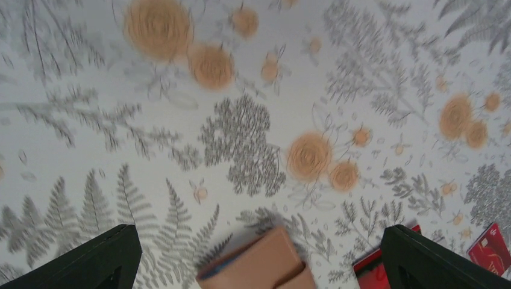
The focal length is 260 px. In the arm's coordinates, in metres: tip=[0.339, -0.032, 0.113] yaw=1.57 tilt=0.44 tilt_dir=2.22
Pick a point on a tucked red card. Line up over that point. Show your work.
Tucked red card: pixel (489, 252)
Going straight down, the gripper lands at: (211, 168)
Gap right in the image ≈ 0.342 m
Gap up in the image ≈ -0.145 m
Image right, in the arm's axes = (cos(yaw), sin(yaw)) = (cos(1.57), sin(1.57)) = (0.001, 1.000)
Image up, in the arm's axes = (-sin(yaw), cos(yaw)) = (-1.000, 0.001)
Move = gap right · image right + gap up · image up = 0.342 · (0.001, 1.000) + (-0.145) · (-1.000, 0.001) = (0.145, 0.342) m
New position = tip + move = (0.339, -0.032) + (0.145, 0.342) = (0.484, 0.310) m
Distance to move = √(0.145² + 0.342²) = 0.371 m
Lined up before moving (within 0.02 m)? 0.371 ≥ 0.02, so no
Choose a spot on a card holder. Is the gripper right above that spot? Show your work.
Card holder: pixel (263, 266)
Going straight down, the gripper lands at: (211, 168)
Gap right in the image ≈ 0.035 m
Gap up in the image ≈ -0.080 m
Image right, in the arm's axes = (cos(yaw), sin(yaw)) = (cos(1.57), sin(1.57)) = (0.001, 1.000)
Image up, in the arm's axes = (-sin(yaw), cos(yaw)) = (-1.000, 0.001)
Move = gap right · image right + gap up · image up = 0.035 · (0.001, 1.000) + (-0.080) · (-1.000, 0.001) = (0.080, 0.035) m
New position = tip + move = (0.339, -0.032) + (0.080, 0.035) = (0.419, 0.003) m
Distance to move = √(0.080² + 0.035²) = 0.087 m
Lined up (within 0.02 m)? 0.087 ≥ 0.02, so no
